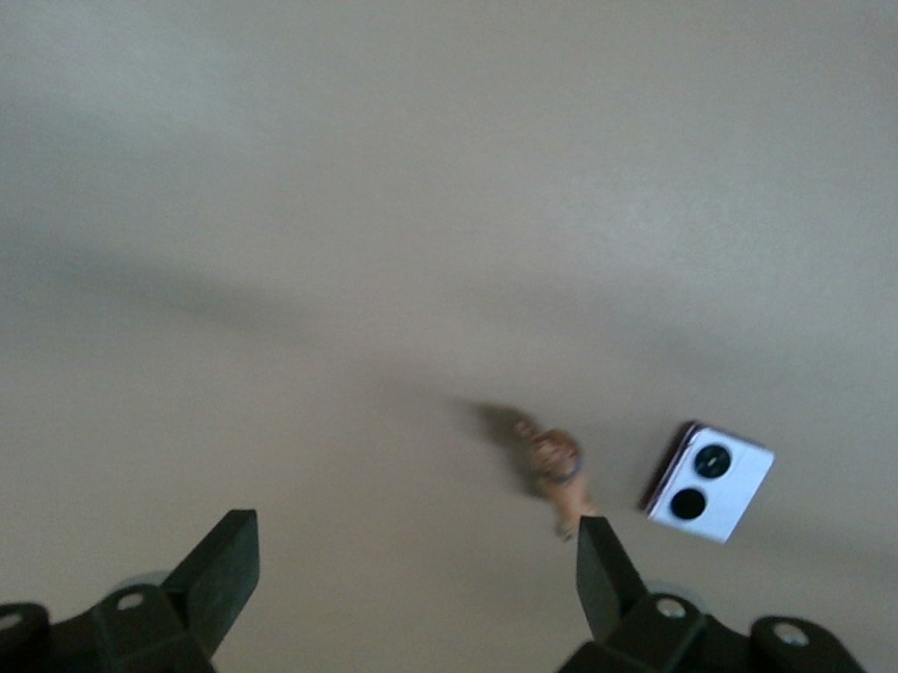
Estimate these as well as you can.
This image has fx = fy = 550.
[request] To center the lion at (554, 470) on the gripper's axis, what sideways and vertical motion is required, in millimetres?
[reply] Right: 75 mm, down: 35 mm.
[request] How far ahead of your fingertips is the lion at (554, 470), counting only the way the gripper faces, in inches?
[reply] Roughly 7.1 in.
